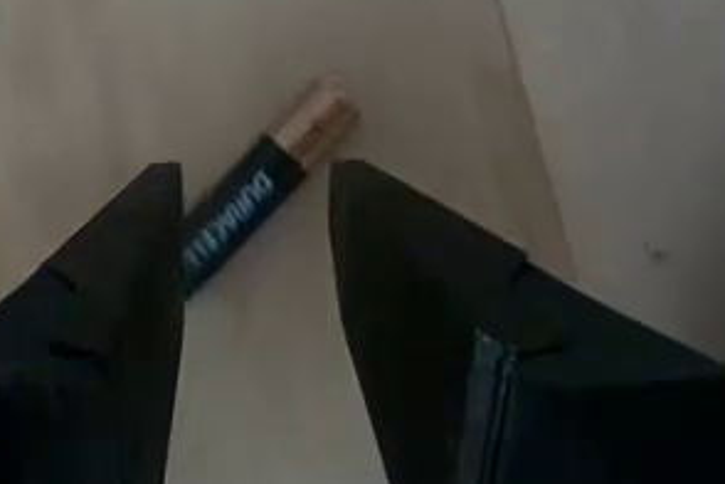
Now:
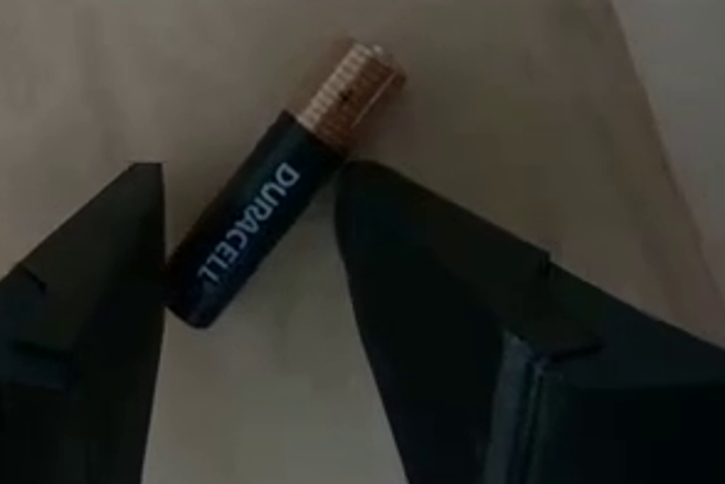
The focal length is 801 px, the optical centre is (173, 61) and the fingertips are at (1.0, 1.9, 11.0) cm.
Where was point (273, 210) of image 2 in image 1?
[249, 211]
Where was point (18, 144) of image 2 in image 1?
[37, 143]
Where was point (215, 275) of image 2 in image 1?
[197, 259]
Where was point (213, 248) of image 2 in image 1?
[197, 235]
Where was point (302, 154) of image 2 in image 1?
[276, 167]
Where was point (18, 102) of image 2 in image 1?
[40, 107]
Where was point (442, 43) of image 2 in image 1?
[390, 92]
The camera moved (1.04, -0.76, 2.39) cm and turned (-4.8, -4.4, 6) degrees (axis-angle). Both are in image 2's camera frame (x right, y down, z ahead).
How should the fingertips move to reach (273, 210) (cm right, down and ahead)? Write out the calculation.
Match in image 1: (249, 211)
Lens distortion: small
Corrected for the turn = (249, 211) rotated by (4.8, 4.4, -6) degrees = (322, 132)
Parallax in y = 132 - 210 = -78 px
Pixels from centre = 132 - 61 = 71 px
Depth = (focal length · move down - pixels from centre · move ahead) / parallax = (801 · (-0.76) - 71 · 2.39) / (-78) = (-608.76 - 169.69) / (-78) = -778.45 / (-78) = 10.0 cm
Right of the camera = (x - centre x) · depth / focal length = (273 - 173) · 10.0 / 801 = 1.2 cm
Down from the camera = (y - centre y) · depth / focal length = (210 - 61) · 10.0 / 801 = 1.9 cm
From the fingertips = (right, down, depth) - fingertips = (1.2, 1.9, 10.0) - (1.0, 1.9, 11.0) = (0.2, 0.0, -1.0) cm
Between the fingers? yes
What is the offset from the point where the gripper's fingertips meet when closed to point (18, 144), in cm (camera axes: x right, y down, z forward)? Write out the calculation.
Match in image 1: (37, 143)
Lens distortion: small
Corrected for the turn = (37, 143) rotated by (4.8, 4.4, -6) degrees = (106, 86)
Parallax in x = 106 - 18 = 88 px
Pixels from centre = 106 - 173 = -67 px
Depth = (focal length · move right - pixels from centre · move ahead) / parallax = (801 · 1.04 - (-67) · 2.39) / 88 = (833.04 - (-160.13)) / 88 = 993.17 / 88 = 11.3 cm
Right of the camera = (x - centre x) · depth / focal length = (18 - 173) · 11.3 / 801 = -2.2 cm
Down from the camera = (y - centre y) · depth / focal length = (144 - 61) · 11.3 / 801 = 1.2 cm
From the fingertips = (right, down, depth) - fingertips = (-2.2, 1.2, 11.3) - (1.0, 1.9, 11.0) = (-3.2, -0.7, 0.3) cm
Between the fingers? maybe
